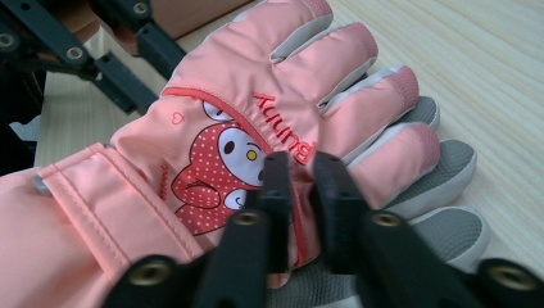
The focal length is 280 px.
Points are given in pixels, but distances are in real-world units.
Input: What is the direct line distance between the spot at [391, 259] and the spot at [136, 168]? No need to be exact.
Output: It comes to 3 inches.
Input: Where in the image can you see a glove? Not visible? Then just say 'null'.
Output: [211, 128]
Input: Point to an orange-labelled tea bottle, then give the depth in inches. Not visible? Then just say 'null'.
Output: null
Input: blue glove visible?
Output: no
